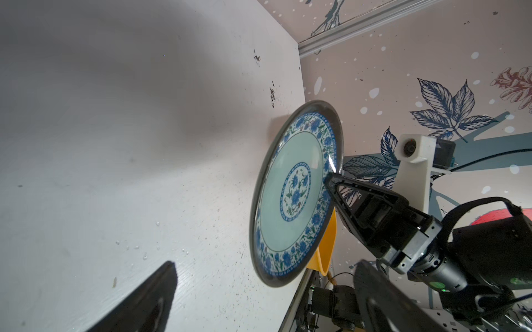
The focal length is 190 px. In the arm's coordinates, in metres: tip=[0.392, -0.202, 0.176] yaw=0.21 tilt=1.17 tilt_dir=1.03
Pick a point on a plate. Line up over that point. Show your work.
Plate: pixel (297, 195)
Spot straight below the gripper: (117, 247)
Error right in the image ≈ 0.082 m
Error up in the image ≈ 0.044 m
Image right, in the arm's axes = (cos(yaw), sin(yaw)) = (cos(0.21), sin(0.21)) = (0.978, 0.208)
Image up, in the arm's axes = (-sin(yaw), cos(yaw)) = (-0.208, 0.978)
Move = error right × image right + error up × image up = 0.082 × (0.978, 0.208) + 0.044 × (-0.208, 0.978) = (0.071, 0.060) m
New position = tip + move = (0.392, -0.202) + (0.071, 0.060) = (0.463, -0.142) m
Distance to move = √(0.071² + 0.060²) = 0.093 m
Lined up to begin with (within 0.02 m)? 0.093 ≥ 0.02, so no
